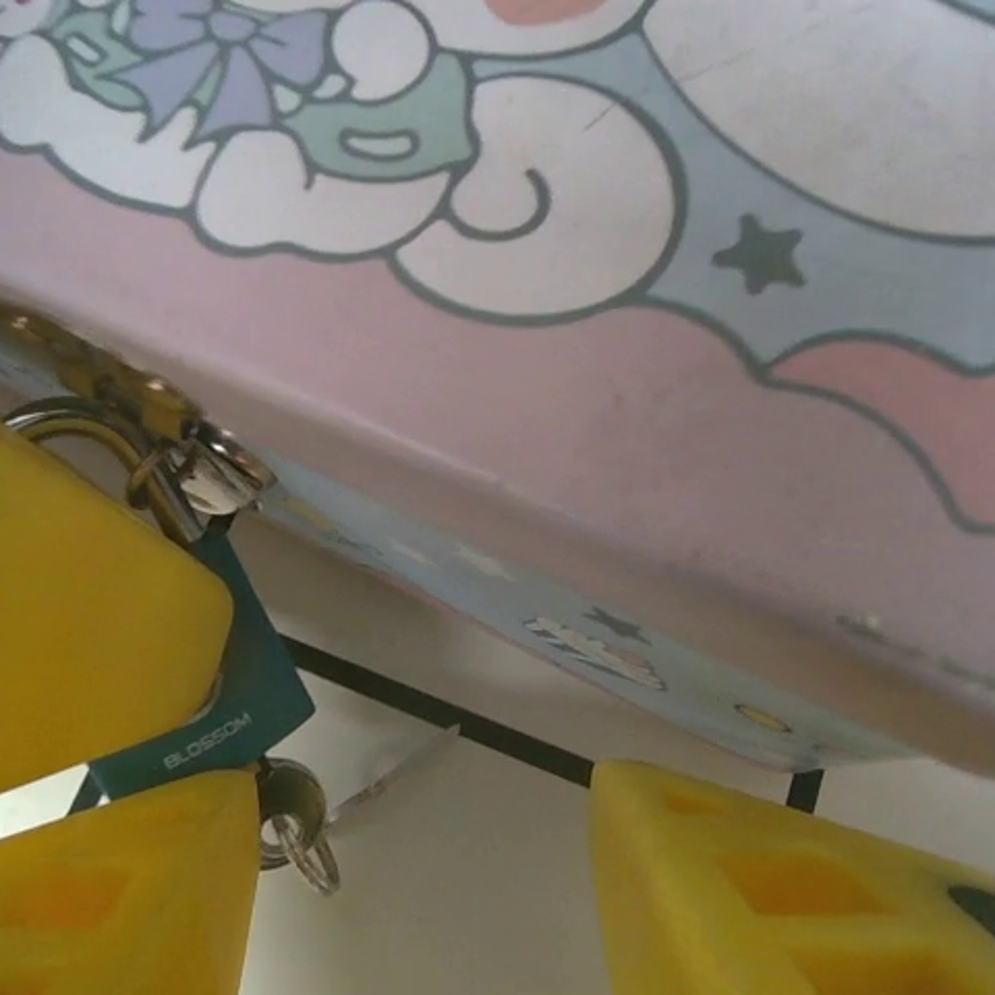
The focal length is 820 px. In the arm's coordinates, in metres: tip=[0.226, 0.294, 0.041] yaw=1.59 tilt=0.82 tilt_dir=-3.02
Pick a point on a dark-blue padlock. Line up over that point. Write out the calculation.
Dark-blue padlock: pixel (214, 716)
Spot straight below the gripper: (442, 808)
Error right in the picture ≈ -0.022 m
Error up in the picture ≈ 0.010 m
Picture right, in the arm's axes = (cos(yaw), sin(yaw)) = (cos(1.59), sin(1.59)) = (-0.019, 1.000)
Picture up, in the arm's axes = (-sin(yaw), cos(yaw)) = (-1.000, -0.019)
Move = error right × picture right + error up × picture up = -0.022 × (-0.019, 1.000) + 0.010 × (-1.000, -0.019) = (-0.010, -0.022) m
New position = tip + move = (0.226, 0.294) + (-0.010, -0.022) = (0.216, 0.272) m
Distance to move = √((-0.010)² + (-0.022)²) = 0.024 m
Already lined up (within 0.02 m)? 0.024 ≥ 0.02, so no
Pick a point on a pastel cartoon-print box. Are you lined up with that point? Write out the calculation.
Pastel cartoon-print box: pixel (571, 374)
Spot straight below the gripper: (442, 808)
Error right in the picture ≈ 0.017 m
Error up in the picture ≈ 0.029 m
Picture right, in the arm's axes = (cos(yaw), sin(yaw)) = (cos(1.59), sin(1.59)) = (-0.019, 1.000)
Picture up, in the arm's axes = (-sin(yaw), cos(yaw)) = (-1.000, -0.019)
Move = error right × picture right + error up × picture up = 0.017 × (-0.019, 1.000) + 0.029 × (-1.000, -0.019) = (-0.029, 0.016) m
New position = tip + move = (0.226, 0.294) + (-0.029, 0.016) = (0.197, 0.310) m
Distance to move = √((-0.029)² + 0.016²) = 0.033 m
Lined up (within 0.02 m)? 0.033 ≥ 0.02, so no
